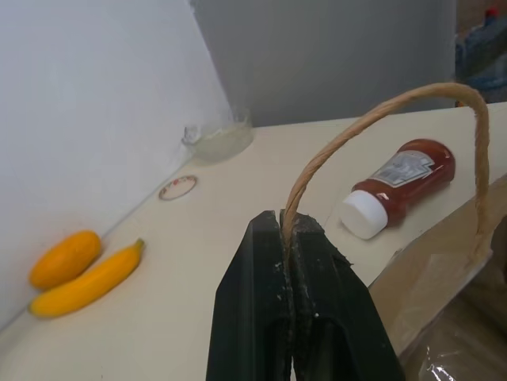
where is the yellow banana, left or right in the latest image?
left
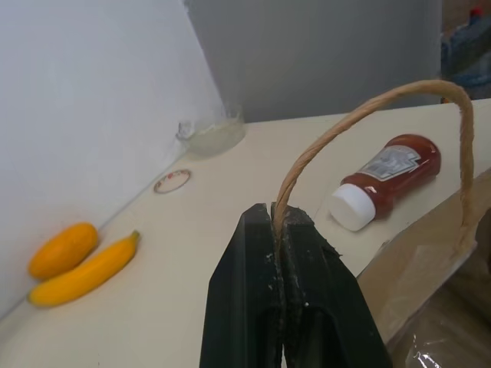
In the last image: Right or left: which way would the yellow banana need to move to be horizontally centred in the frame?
right
